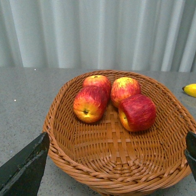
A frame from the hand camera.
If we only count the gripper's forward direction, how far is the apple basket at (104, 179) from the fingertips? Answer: approximately 2.7 centimeters
